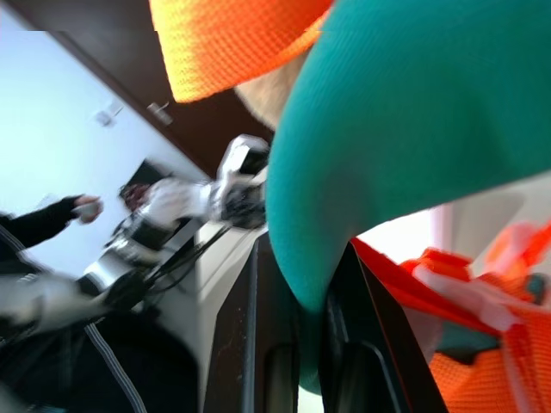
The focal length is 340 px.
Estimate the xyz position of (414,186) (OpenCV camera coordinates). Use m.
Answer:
(0.032, -0.004, 0.075)

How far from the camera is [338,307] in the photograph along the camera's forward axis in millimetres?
62

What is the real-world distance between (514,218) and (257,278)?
0.28 meters

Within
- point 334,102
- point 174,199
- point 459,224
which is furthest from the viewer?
point 174,199

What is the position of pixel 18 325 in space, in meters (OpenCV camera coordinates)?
(-0.278, 0.131, 0.369)

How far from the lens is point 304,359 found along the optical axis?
0.230ft

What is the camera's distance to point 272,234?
6.4 cm

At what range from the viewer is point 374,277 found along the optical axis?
0.07m

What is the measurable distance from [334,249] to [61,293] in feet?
1.45

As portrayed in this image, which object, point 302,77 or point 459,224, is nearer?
point 302,77

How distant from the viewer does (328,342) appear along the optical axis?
2.53 inches

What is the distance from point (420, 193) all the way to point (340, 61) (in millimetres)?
37

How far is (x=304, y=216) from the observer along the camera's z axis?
61mm

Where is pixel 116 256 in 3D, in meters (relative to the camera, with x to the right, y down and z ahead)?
(-0.205, 0.067, 0.448)

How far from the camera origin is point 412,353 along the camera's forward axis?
6.1 cm

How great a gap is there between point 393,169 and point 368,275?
0.02m

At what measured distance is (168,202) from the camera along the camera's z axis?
0.45 m

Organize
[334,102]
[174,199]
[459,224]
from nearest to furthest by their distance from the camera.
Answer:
[334,102] < [459,224] < [174,199]

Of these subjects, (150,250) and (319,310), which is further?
(150,250)

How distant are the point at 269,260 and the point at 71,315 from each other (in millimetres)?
444

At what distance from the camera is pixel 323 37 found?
59mm

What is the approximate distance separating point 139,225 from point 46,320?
0.15m
